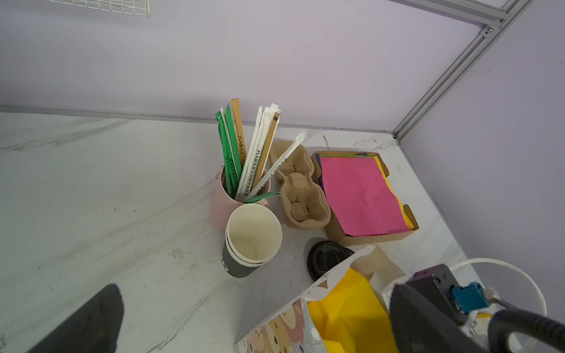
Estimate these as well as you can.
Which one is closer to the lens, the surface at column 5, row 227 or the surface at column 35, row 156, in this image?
the surface at column 5, row 227

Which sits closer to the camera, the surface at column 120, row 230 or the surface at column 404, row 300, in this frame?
the surface at column 404, row 300

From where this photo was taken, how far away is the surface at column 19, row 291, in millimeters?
371 millimetres

